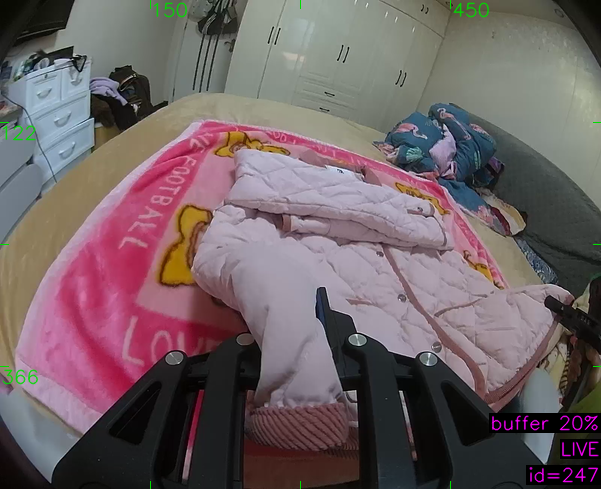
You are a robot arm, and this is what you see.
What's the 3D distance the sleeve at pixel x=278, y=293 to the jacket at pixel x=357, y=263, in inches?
10.7
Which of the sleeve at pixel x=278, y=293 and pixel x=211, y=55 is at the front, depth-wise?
sleeve at pixel x=278, y=293
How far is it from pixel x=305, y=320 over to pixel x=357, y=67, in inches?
116.4
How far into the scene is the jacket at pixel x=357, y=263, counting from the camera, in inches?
13.7
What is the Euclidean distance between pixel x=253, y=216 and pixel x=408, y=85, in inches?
121.3
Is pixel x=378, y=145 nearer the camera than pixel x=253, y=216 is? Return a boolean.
False
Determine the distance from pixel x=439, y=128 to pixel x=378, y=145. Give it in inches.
17.0
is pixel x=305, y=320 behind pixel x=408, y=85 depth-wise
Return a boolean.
False
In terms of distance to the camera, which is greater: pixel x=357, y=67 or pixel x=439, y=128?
pixel x=357, y=67
